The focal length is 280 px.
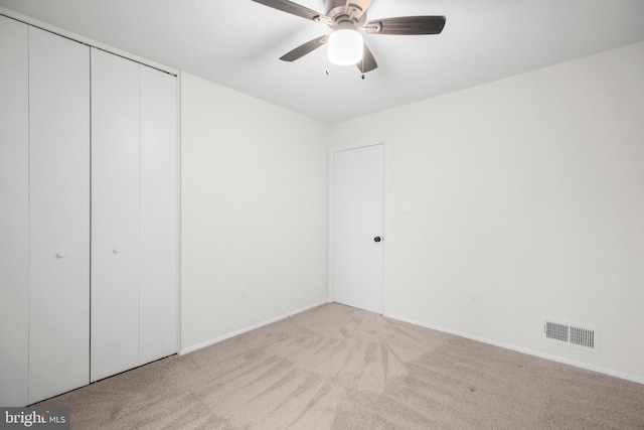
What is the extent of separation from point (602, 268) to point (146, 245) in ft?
12.1

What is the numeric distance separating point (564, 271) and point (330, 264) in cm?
255

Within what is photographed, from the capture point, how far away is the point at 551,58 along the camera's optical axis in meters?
2.29

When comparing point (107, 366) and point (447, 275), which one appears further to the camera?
point (447, 275)

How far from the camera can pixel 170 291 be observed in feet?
8.18

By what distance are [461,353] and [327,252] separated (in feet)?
6.76

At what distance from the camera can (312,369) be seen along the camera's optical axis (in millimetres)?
2277

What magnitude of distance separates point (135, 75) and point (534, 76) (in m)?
3.41

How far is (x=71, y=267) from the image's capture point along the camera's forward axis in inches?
78.9

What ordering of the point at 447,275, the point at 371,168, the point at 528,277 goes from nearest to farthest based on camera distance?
the point at 528,277, the point at 447,275, the point at 371,168

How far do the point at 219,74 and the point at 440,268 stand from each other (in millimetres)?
2931

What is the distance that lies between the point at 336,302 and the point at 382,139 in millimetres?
2296

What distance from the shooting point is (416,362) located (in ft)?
7.85

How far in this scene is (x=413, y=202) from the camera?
324cm

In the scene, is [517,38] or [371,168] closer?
[517,38]

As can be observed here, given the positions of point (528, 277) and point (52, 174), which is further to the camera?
point (528, 277)

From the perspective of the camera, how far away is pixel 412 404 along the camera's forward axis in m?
1.86

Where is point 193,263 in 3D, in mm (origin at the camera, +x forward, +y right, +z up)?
(2609, -1190, -448)

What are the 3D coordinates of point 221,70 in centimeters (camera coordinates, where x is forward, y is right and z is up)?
(252, -90, 129)

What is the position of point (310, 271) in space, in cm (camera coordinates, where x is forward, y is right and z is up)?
(381, -16, -76)

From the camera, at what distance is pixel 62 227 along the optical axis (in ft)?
6.46

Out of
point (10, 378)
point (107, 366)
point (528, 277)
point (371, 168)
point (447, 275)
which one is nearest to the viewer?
point (10, 378)

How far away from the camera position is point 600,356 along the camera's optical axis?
2.23 metres
